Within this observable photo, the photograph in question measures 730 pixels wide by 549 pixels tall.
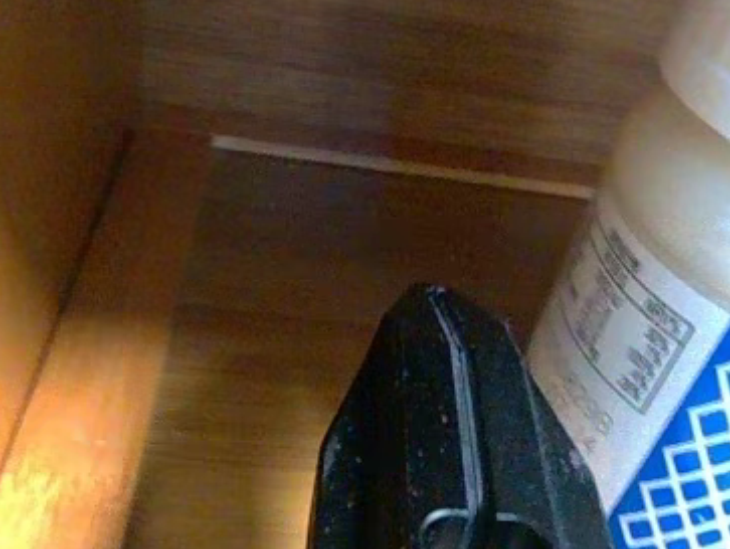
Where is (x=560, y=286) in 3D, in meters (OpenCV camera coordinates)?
(0.036, 0.002, 0.146)

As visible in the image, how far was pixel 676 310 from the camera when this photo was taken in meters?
0.121

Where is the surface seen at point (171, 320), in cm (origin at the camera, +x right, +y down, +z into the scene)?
(-4.4, 1.0, 18.1)

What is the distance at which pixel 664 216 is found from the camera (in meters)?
0.120

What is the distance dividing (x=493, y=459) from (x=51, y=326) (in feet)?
0.395

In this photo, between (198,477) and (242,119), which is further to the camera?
(242,119)

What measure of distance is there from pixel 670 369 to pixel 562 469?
59 millimetres

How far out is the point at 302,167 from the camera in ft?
0.782

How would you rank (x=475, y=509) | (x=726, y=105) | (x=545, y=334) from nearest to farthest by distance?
(x=475, y=509) → (x=726, y=105) → (x=545, y=334)

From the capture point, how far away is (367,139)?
27.0 cm

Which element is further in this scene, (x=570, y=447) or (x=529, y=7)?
(x=529, y=7)

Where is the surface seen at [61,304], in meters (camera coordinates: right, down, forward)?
(-0.066, 0.006, 0.173)

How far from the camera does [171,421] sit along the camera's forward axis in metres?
0.158

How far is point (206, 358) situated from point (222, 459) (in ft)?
0.089

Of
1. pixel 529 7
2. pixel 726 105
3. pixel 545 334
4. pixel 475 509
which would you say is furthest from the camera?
pixel 529 7

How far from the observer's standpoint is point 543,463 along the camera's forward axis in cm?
7.4

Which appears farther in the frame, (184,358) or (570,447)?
(184,358)

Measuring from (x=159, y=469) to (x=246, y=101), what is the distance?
144mm

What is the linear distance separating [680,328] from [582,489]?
57 mm

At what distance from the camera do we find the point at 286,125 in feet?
0.868

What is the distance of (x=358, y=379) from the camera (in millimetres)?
91

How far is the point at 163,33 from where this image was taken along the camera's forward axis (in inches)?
9.61
